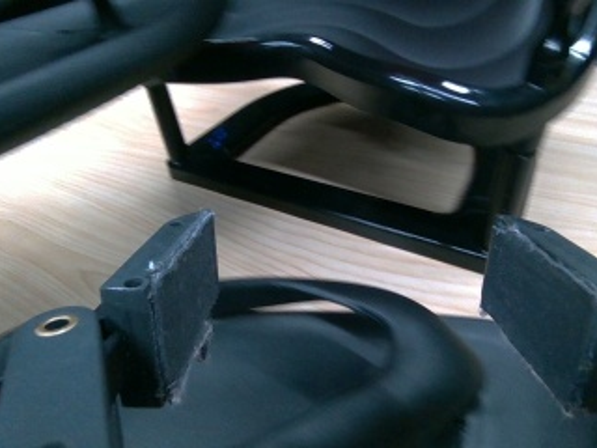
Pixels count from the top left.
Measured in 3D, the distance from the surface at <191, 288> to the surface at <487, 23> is 20cm.
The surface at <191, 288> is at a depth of 9cm.
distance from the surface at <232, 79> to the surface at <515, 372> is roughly 21cm
